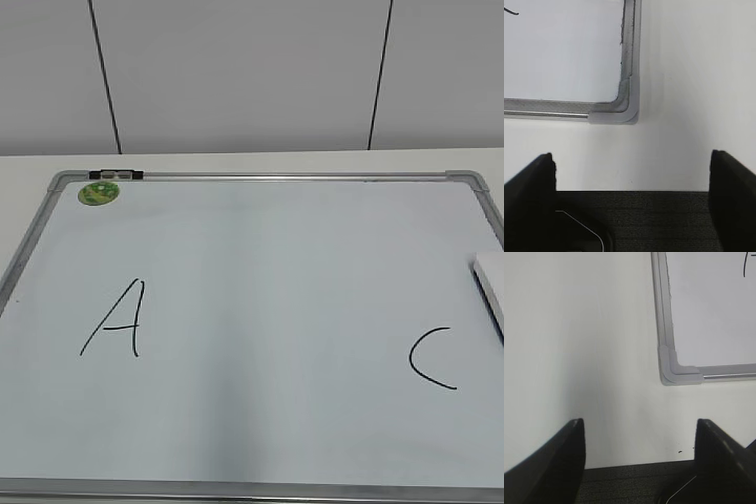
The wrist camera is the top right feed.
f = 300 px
Question: Of the two, the dark mat near [639, 224] and the spot at [567, 49], which is closest to the camera? Answer in a sentence.
Answer: The spot at [567, 49] is nearer the lens.

Question: How far away does the spot at [571, 189] sit from the point where this was shot? Answer in a sentence.
Answer: It's roughly 0.278 meters from the lens.

Question: What distance separates the spot at [693, 73] from the camera? Answer in a sentence.
Answer: It's 0.299 meters away.

Question: So how far away from us is the spot at [558, 116] in this picture? Tell me briefly.
Answer: Roughly 0.277 meters from the viewpoint.

Question: what is distance of the spot at [590, 34] to the camera
Answer in a sentence.
Answer: The camera is 0.292 meters from the spot at [590, 34].

Question: what is distance of the spot at [653, 126] to the camera
Answer in a sentence.
Answer: The camera is 0.289 meters from the spot at [653, 126].

Question: depth from camera for the spot at [732, 23]
Tell me briefly.
Answer: Looks like 0.309 meters.

